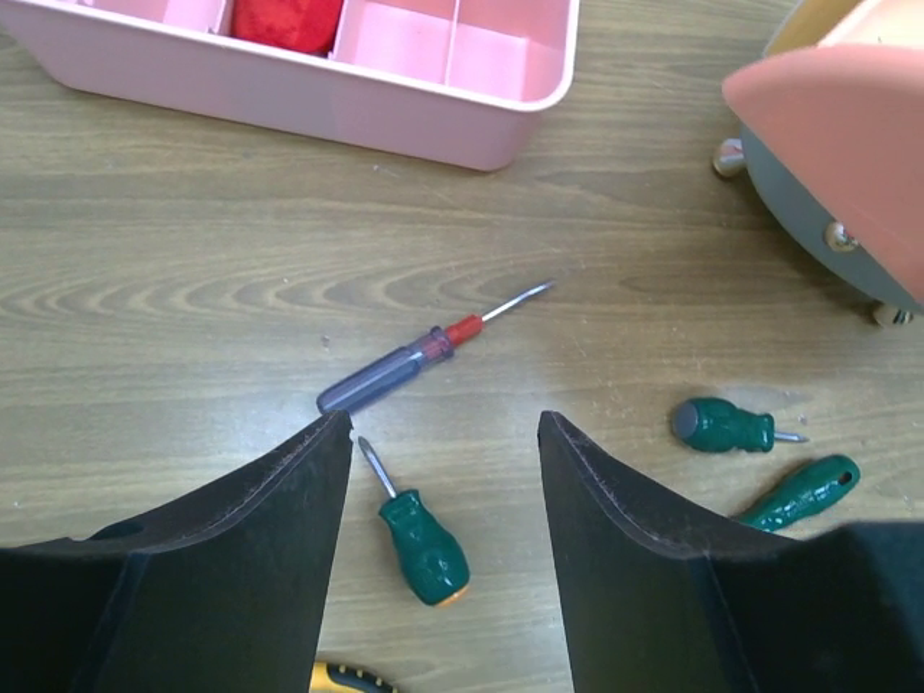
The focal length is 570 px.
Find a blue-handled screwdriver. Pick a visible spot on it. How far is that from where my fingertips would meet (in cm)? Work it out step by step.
Where the fingertips would meet: pixel (441, 424), depth ≈ 14.9 cm
Blue-handled screwdriver: pixel (399, 367), depth ≈ 31.7 cm
Ahead = object depth − fingertip depth = 31.7 − 14.9 = 16.8 cm
Right of the fingertips ≈ -3.1 cm
Down from the fingertips ≈ -1.1 cm
Total distance = √(ahead² + right² + down²) = √(16.8² + (-3.1)² + (-1.1)²) = 17.1 cm
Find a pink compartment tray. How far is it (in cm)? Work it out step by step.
Position in the image: (396, 104)
Opposite edges: (64, 85), (569, 85)
Span in the image = 569 − 64 = 505 px
Actual span ≈ 28.8 cm
Depth = focal length × actual span / span in the image = 570 × 28.8 / 505 = 32.5 cm
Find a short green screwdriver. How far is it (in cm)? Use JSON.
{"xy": [435, 566], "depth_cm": 28.5}
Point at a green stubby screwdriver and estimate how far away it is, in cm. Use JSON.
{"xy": [711, 425], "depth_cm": 32.8}
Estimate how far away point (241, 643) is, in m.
0.080
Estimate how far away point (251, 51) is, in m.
0.267
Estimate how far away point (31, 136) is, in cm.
32.4
